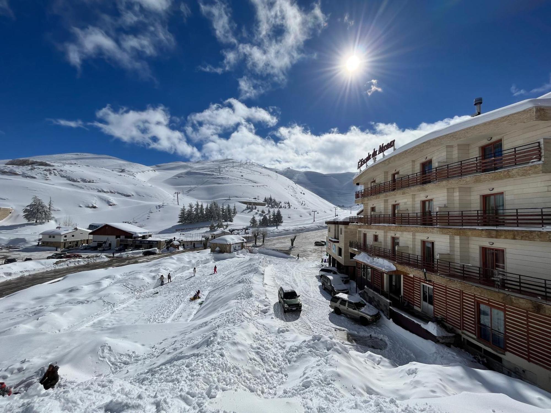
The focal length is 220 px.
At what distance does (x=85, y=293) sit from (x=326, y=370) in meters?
31.2

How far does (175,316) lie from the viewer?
66.7 feet

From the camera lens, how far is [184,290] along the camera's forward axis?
91.3 ft

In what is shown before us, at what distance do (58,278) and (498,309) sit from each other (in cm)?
5300

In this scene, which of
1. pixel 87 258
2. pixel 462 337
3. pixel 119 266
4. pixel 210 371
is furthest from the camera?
pixel 87 258

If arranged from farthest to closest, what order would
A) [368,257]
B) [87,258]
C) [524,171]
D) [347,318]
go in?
[87,258] → [368,257] → [347,318] → [524,171]

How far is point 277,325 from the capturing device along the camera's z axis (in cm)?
1532

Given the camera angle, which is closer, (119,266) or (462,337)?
(462,337)

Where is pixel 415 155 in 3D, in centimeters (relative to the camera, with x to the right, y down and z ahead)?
(1186, -431, 1891)

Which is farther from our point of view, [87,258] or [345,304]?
[87,258]

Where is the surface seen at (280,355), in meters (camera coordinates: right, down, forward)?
(0.25, 7.74, 11.55)

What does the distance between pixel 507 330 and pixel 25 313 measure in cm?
3853

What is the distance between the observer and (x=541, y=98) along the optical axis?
1056 centimetres

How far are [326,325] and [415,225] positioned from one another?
1057 cm

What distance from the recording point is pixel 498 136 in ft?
42.9

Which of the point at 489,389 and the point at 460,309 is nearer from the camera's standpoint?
the point at 489,389

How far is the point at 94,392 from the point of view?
328 inches

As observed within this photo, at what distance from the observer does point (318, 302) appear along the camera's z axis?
21.9 metres

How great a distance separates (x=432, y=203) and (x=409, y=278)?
646cm

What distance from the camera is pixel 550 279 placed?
394 inches

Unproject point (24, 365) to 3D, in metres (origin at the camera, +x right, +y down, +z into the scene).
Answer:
(-12.95, 8.22, 11.52)

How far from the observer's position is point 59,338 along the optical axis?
47.8 feet

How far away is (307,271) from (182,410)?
29.6m
